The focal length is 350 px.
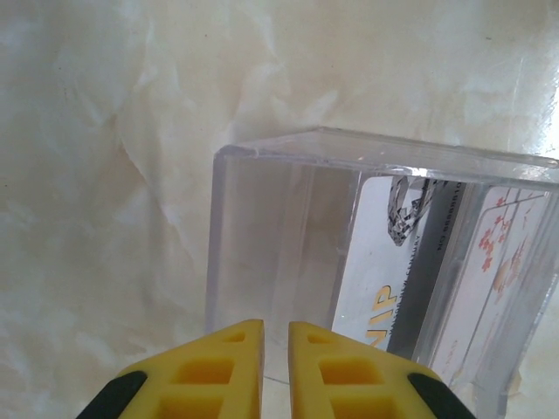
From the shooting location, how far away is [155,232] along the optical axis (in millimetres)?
162

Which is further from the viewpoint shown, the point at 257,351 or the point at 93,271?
the point at 93,271

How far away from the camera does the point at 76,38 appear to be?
139 mm

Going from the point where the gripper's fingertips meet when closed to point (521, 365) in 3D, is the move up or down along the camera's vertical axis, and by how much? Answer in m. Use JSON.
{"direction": "down", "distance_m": 0.037}

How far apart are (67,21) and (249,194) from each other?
10.1 cm

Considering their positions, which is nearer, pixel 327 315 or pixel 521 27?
pixel 521 27

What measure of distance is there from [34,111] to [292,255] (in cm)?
13.2

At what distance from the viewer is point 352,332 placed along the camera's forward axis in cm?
15.0

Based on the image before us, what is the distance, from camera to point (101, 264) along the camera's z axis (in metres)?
0.172

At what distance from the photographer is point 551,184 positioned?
12.8 cm

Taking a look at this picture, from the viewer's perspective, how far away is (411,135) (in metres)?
0.133

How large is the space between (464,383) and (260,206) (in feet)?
0.426

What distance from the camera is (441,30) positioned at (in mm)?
120

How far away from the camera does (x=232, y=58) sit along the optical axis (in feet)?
0.437

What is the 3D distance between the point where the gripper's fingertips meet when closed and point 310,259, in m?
0.063

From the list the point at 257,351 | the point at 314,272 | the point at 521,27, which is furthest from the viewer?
the point at 314,272

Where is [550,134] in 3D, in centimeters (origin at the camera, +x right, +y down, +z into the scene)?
(10.3, -2.9, 12.6)

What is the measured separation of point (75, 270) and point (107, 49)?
0.356 ft

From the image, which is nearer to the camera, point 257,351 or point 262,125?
point 257,351

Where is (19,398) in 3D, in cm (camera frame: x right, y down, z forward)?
(-15.8, 11.6, 21.2)

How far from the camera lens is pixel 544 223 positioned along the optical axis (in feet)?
0.442

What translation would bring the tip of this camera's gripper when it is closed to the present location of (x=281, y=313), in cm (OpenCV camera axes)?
(0.3, 1.5, 7.2)

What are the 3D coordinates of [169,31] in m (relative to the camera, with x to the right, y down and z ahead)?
(-0.041, -0.071, 0.133)

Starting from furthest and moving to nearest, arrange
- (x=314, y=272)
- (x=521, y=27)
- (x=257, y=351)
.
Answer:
(x=314, y=272), (x=521, y=27), (x=257, y=351)

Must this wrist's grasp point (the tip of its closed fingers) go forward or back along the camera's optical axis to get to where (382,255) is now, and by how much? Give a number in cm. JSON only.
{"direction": "forward", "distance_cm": 3.9}

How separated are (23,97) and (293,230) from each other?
133mm

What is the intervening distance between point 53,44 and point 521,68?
18.1cm
